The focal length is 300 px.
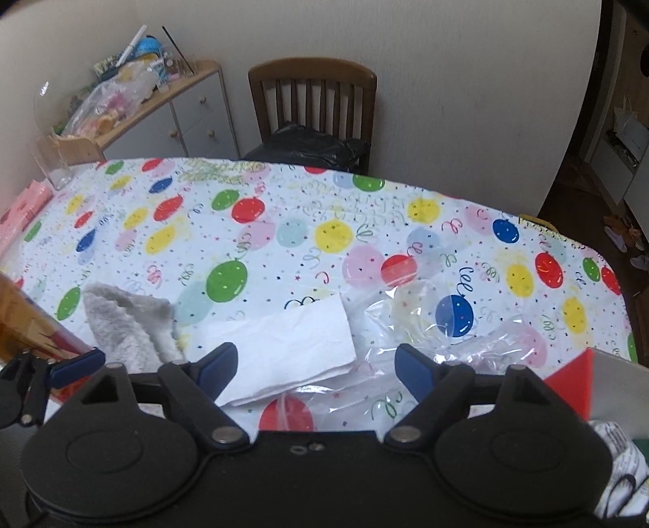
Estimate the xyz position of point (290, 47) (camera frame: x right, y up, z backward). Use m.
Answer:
(-0.092, 0.744, -0.766)

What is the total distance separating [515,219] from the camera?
12.86 inches

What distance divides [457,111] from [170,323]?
995mm

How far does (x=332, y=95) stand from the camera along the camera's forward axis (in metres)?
0.862

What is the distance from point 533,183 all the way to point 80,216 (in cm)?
134.6

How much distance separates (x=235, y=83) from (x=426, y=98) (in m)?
0.672

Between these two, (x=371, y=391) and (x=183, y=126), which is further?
(x=183, y=126)

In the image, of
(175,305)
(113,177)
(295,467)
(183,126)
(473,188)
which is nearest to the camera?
(295,467)

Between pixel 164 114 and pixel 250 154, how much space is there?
0.315 meters

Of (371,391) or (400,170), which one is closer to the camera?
(371,391)

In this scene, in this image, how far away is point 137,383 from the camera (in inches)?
3.10

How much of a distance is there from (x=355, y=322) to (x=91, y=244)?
15.08 inches

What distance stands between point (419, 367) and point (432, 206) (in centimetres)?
27.9

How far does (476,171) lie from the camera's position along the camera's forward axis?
94.8 cm

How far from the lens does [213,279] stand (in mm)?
294

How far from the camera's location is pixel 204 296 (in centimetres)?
28.2

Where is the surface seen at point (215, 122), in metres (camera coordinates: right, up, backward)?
(-0.372, 0.556, -0.934)

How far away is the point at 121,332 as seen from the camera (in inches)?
8.61

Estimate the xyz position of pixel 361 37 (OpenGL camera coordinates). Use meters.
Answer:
(0.128, 0.725, -0.696)

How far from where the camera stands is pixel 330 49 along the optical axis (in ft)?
2.461

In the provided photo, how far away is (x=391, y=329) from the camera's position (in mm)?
251

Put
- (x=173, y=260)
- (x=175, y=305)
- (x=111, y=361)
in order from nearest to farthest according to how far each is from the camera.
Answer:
1. (x=111, y=361)
2. (x=175, y=305)
3. (x=173, y=260)
